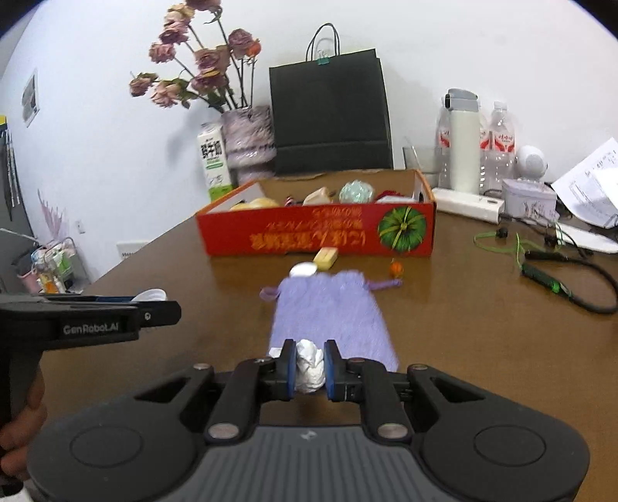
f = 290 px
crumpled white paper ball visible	Yes
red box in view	Yes
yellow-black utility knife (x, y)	Yellow-black utility knife not found
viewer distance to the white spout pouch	White spout pouch not found
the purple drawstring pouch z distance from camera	10.2 inches
